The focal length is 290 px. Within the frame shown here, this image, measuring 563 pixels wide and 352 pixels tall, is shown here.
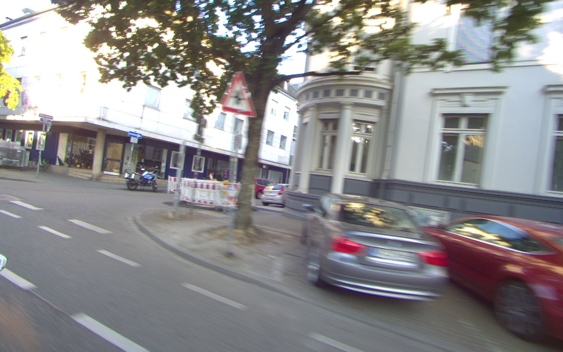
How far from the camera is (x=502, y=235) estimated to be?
15.6 ft

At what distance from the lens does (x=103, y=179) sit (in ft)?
60.6

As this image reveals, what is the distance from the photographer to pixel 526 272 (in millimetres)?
3730

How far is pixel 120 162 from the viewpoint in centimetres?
2118

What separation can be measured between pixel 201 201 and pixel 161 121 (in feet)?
37.0

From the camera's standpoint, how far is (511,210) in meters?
8.40

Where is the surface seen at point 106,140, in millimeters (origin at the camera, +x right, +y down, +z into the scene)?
(-12526, -2424, 20998)

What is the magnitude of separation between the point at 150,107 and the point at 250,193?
54.4 feet

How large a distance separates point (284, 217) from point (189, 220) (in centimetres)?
462

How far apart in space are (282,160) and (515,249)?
2980 cm

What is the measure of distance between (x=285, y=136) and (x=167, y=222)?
2719 centimetres

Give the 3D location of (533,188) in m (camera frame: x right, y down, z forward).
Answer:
(7.14, 0.35, 8.31)

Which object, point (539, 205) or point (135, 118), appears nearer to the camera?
point (539, 205)

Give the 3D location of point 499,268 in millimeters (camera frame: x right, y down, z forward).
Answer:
(3096, 1275, 4135)

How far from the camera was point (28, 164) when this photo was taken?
861 inches

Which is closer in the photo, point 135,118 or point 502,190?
point 502,190

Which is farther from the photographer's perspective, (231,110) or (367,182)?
(367,182)

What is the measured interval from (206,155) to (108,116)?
321 inches

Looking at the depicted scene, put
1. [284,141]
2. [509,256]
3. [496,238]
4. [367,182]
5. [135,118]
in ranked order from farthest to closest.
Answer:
[284,141]
[135,118]
[367,182]
[496,238]
[509,256]

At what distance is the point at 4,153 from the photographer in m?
16.9

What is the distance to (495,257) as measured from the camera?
4233mm

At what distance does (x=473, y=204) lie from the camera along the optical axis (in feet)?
28.9

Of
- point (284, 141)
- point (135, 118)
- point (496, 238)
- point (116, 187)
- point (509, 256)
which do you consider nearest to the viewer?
point (509, 256)
